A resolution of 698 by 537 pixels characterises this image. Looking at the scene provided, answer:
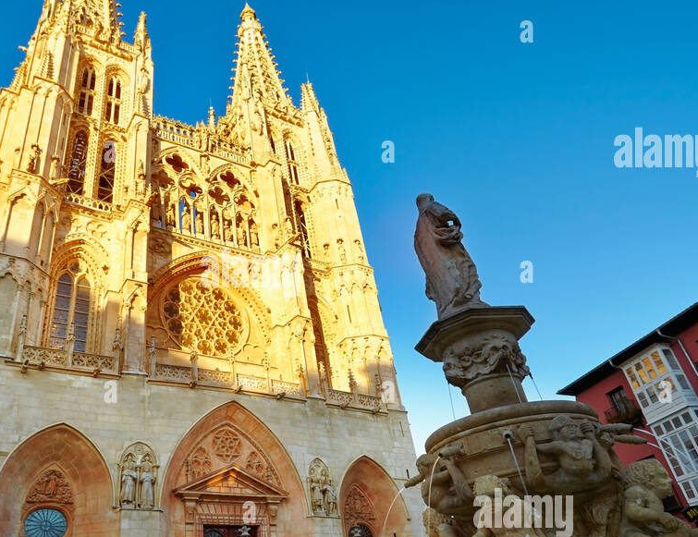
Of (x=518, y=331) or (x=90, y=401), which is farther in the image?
(x=90, y=401)

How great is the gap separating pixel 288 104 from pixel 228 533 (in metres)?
24.7

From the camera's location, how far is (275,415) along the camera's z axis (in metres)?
15.8

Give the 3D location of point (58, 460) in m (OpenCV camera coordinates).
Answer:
(-7.69, 5.09, 12.09)

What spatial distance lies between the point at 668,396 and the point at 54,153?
22761 mm

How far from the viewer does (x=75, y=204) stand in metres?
17.4

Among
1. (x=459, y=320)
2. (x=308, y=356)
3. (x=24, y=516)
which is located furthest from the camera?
(x=308, y=356)

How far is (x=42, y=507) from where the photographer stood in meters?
11.4

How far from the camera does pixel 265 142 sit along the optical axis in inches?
1044

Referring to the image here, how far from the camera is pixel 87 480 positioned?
12.1 m

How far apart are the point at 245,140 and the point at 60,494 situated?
20.5 m

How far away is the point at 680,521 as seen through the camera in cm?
454

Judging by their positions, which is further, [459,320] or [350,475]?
[350,475]

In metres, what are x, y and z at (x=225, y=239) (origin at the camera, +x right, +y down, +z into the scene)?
(-5.49, -1.25, 22.02)

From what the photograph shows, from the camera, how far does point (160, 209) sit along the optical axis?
21.0 meters

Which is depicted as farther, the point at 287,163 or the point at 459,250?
the point at 287,163

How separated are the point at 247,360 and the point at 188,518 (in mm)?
6716

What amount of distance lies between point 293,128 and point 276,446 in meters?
20.1

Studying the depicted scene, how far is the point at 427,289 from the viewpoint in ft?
24.2

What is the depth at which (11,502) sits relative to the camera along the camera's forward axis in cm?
1085

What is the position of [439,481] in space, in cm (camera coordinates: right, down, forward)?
(86, 212, 518)

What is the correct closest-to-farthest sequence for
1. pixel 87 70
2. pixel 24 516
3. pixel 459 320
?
pixel 459 320, pixel 24 516, pixel 87 70

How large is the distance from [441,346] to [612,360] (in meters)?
17.6
